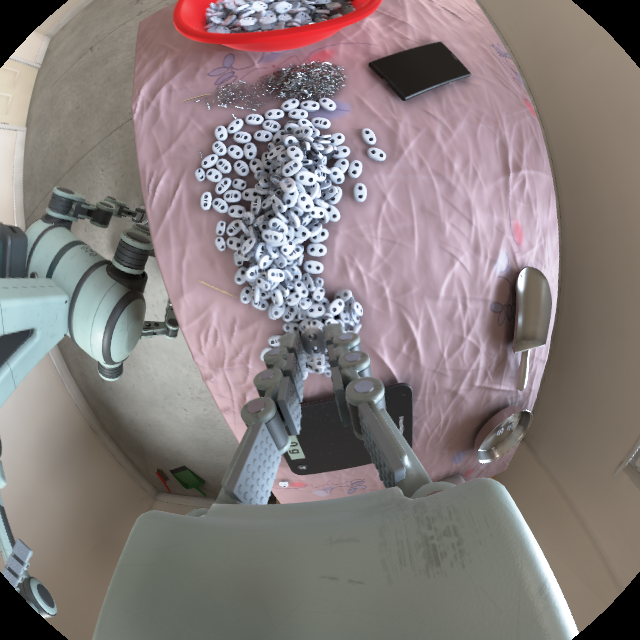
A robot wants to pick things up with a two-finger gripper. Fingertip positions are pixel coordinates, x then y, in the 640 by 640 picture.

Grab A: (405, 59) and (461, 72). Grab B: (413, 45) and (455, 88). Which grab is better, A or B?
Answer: B

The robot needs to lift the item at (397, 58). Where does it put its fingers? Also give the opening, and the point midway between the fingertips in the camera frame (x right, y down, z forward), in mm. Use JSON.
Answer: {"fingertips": [[402, 47], [444, 92]], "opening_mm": 90, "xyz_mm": [138, -336, 181]}

